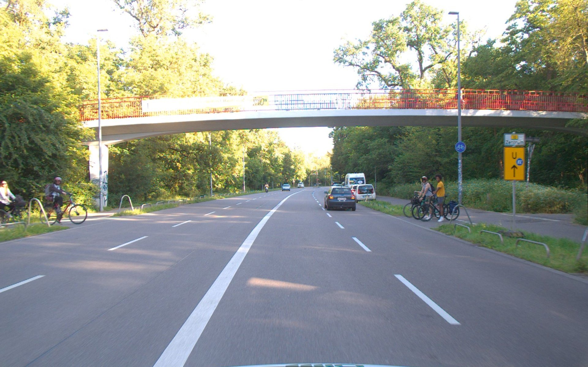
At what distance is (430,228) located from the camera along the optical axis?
57.1ft

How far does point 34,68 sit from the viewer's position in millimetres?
24715

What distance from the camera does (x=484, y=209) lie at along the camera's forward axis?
25525 mm

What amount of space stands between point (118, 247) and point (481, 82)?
40.0 metres

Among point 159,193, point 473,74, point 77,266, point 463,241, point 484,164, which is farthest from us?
point 484,164

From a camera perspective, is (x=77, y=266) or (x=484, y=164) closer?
(x=77, y=266)

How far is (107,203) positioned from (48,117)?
35.9ft

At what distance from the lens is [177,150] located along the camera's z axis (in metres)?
50.8

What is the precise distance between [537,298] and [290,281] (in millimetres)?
3559

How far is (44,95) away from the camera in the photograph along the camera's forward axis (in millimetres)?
23386

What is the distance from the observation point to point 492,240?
504 inches

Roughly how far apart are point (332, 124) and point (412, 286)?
26.2 metres

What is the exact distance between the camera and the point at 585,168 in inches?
945

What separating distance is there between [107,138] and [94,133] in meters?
5.50

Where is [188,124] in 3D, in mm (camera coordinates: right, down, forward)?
(-7076, -3445, 31836)

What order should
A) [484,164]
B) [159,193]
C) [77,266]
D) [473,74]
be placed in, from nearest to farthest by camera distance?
[77,266]
[159,193]
[473,74]
[484,164]

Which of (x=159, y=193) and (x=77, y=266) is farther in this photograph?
(x=159, y=193)

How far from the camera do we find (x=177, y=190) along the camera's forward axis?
177 feet

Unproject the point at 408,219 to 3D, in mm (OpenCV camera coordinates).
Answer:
(4743, 1622, 21469)

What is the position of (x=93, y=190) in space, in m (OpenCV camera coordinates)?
(-11.44, 0.50, 27.57)

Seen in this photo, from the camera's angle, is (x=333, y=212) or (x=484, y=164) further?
(x=484, y=164)

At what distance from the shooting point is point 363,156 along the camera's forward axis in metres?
52.2

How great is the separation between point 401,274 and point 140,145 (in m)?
35.4
